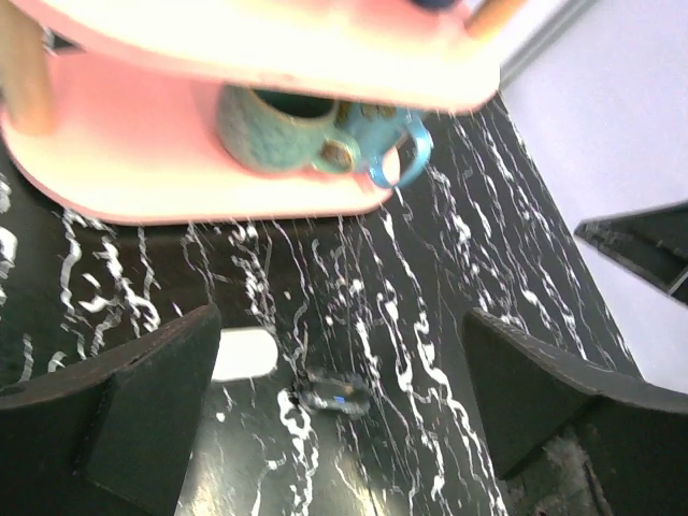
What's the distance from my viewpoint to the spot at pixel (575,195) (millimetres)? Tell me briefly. It's roughly 772mm from the lens.
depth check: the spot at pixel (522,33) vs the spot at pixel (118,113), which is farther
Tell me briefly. The spot at pixel (522,33) sits farther back.
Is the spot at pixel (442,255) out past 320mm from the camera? Yep
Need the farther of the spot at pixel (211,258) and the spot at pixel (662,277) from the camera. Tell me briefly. I think the spot at pixel (211,258).
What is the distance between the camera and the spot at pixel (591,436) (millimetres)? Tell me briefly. Maybe 73mm.
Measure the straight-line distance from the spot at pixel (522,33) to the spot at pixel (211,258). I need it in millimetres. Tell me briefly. I get 743mm.
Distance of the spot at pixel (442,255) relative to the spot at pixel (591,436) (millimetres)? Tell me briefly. 474mm
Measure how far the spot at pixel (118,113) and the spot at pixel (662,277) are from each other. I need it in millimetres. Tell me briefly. My estimate is 452mm.
